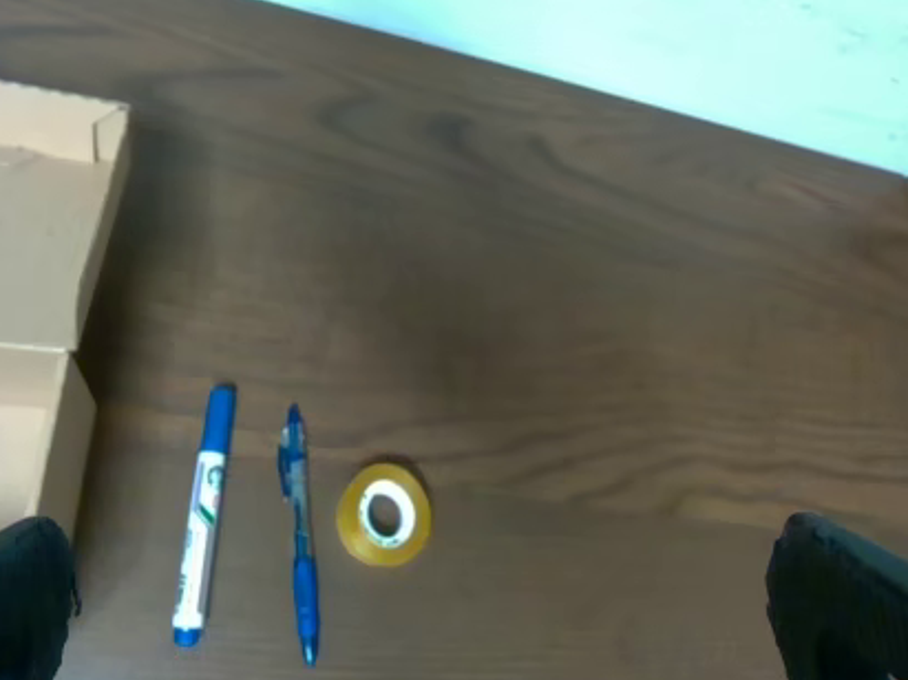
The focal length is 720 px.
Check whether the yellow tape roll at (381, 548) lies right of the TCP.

No

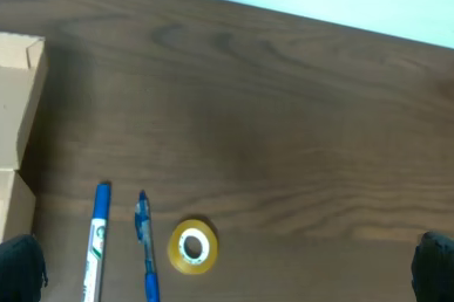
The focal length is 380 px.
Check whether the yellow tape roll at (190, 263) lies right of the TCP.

No

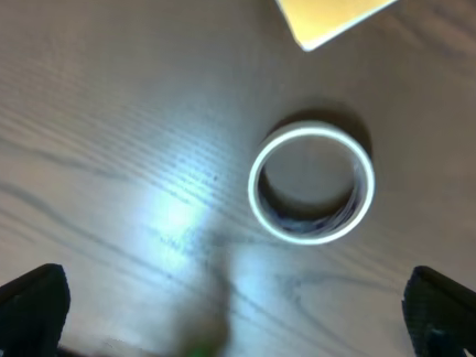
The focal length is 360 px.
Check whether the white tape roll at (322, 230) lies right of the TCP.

Yes

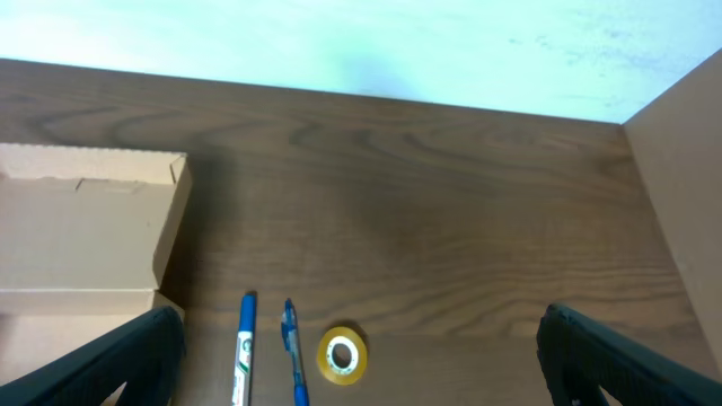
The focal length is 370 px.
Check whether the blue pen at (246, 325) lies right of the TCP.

No

